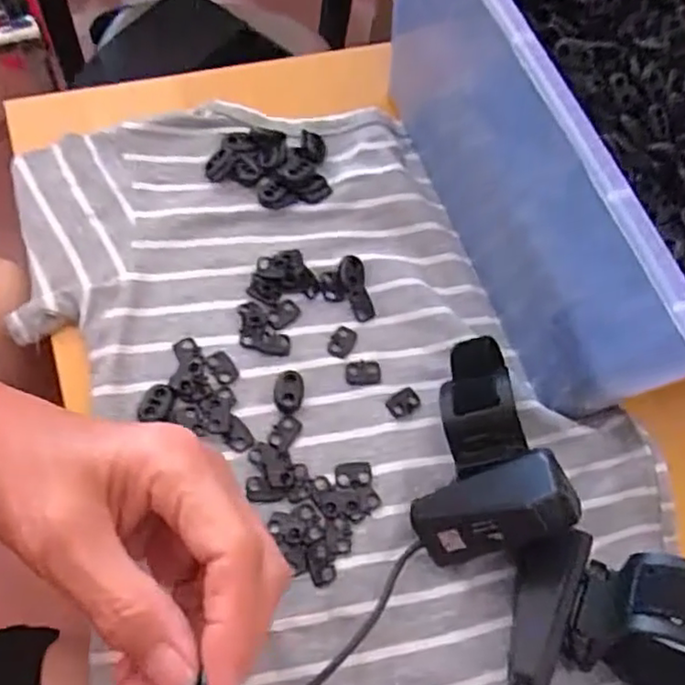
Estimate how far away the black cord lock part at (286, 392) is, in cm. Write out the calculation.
Edge pixels: (288, 370), (288, 414)
Actual size ≈ 2.2 cm
Apparent size = 414 − 370 = 44 px
Focal length ≈ 640 px
Distance from the camera = focal length × actual size / apparent size = 640 × 2.2 / 44 = 32.0 cm
